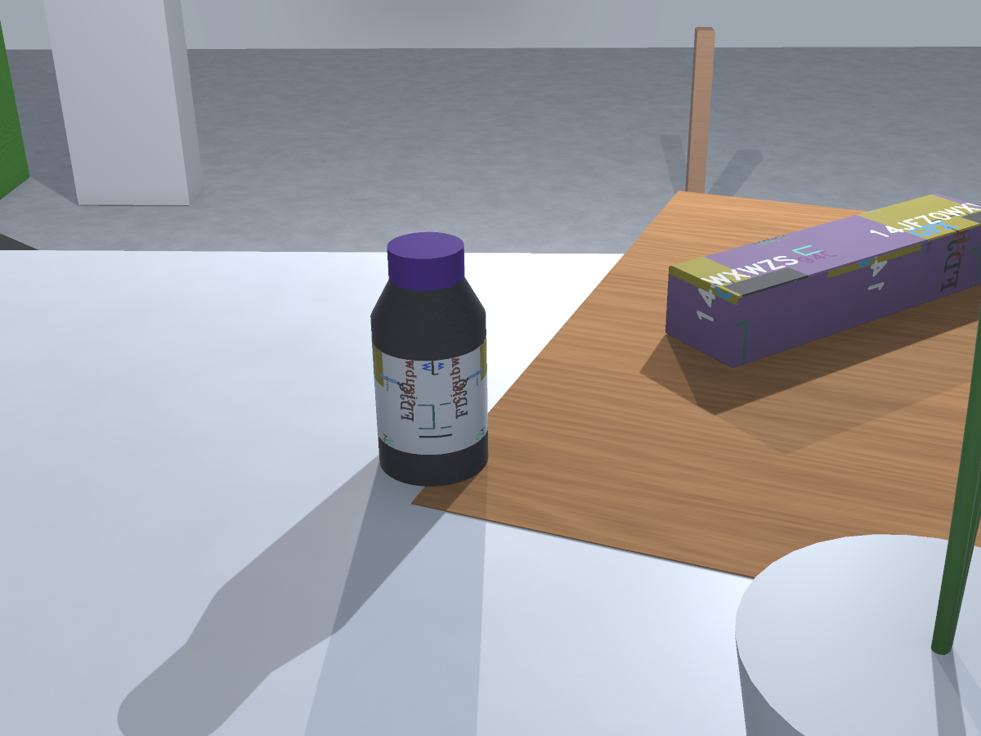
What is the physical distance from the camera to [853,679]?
0.262 m

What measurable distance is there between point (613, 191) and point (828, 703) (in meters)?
3.006

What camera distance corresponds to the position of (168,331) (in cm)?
63.2

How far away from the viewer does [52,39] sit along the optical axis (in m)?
2.963

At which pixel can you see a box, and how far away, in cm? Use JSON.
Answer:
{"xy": [823, 279], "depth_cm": 59.5}

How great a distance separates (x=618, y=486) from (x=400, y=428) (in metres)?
0.091

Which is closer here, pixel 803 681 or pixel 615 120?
pixel 803 681

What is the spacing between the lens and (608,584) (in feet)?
1.411

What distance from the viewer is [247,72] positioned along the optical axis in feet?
14.978

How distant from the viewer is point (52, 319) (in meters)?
0.649

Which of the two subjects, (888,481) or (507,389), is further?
(507,389)

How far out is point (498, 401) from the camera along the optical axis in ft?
1.821

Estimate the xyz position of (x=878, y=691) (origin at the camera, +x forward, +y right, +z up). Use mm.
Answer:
(258, 83, -70)

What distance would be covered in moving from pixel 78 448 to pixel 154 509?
0.220 ft

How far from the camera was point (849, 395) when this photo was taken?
556 mm

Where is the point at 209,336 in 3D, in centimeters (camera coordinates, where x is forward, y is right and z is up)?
(62.6, -14.6, 1.6)

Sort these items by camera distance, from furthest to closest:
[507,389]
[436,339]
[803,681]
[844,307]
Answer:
1. [844,307]
2. [507,389]
3. [436,339]
4. [803,681]

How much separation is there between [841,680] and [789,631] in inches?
0.73
